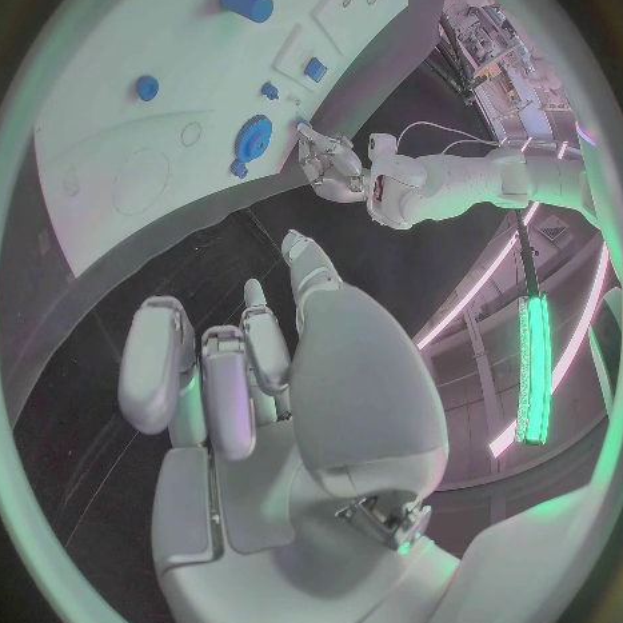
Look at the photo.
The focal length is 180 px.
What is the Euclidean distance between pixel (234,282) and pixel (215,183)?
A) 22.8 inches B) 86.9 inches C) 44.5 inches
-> A) 22.8 inches
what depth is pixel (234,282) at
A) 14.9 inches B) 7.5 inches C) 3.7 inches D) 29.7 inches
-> D) 29.7 inches
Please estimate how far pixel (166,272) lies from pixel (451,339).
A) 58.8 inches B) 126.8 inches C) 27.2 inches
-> B) 126.8 inches
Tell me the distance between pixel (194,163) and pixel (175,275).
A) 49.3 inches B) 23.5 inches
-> B) 23.5 inches
